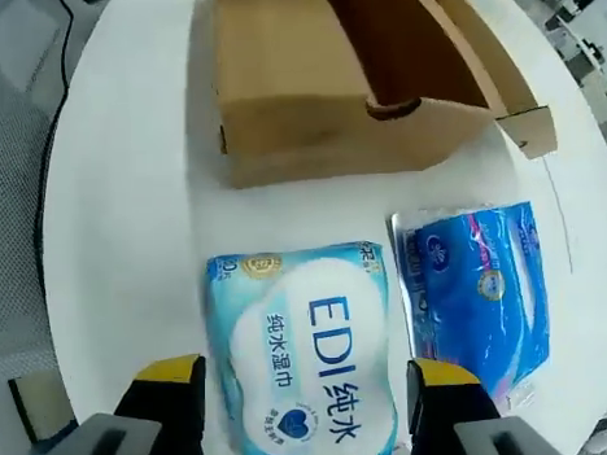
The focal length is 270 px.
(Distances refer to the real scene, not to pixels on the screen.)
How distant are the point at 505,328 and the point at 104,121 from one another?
0.336 m

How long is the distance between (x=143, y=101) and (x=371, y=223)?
0.695ft

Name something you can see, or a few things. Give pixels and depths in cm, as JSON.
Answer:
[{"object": "box", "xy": [304, 52], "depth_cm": 21.7}, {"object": "darker blue pack", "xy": [475, 298], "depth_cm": 13.6}]

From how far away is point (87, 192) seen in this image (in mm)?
162

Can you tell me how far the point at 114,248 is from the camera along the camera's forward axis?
0.517 ft

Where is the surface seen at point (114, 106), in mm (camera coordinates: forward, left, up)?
(180, 164, 108)

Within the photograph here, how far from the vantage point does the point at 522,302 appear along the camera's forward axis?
0.422 feet

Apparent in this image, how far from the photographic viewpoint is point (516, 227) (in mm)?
144

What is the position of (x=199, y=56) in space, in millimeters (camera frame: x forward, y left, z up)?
(203, 95, 160)

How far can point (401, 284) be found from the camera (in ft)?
0.604

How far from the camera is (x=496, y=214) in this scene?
0.143 metres

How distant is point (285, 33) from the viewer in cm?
22.1

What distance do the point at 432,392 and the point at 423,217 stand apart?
5.85 inches

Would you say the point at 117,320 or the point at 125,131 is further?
the point at 125,131

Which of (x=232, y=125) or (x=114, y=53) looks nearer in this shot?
(x=232, y=125)

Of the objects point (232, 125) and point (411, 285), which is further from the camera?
point (411, 285)

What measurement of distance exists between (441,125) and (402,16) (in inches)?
4.85

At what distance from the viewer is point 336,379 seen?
0.107 m
